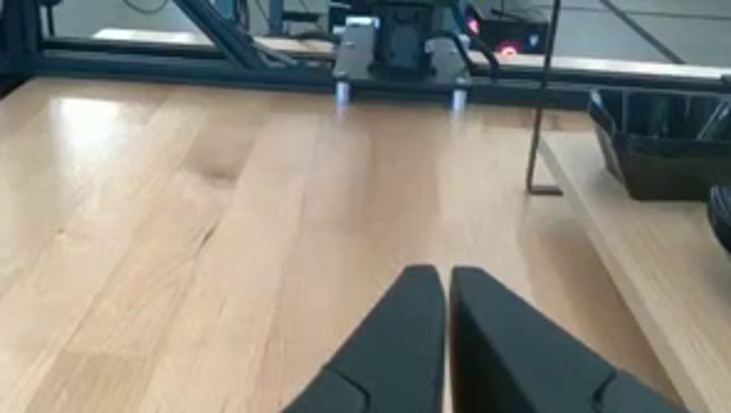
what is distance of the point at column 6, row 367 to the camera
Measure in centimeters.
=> The depth is 37.1 centimeters.
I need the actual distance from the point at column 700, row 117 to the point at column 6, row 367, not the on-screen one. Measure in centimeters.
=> It comes to 50.9 centimeters.
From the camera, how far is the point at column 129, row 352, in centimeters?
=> 38.5 centimeters or so.
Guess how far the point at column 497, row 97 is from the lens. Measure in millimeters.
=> About 715 millimeters.
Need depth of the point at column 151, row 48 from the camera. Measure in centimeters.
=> It's about 75.0 centimeters away.
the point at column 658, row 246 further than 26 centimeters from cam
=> Yes.
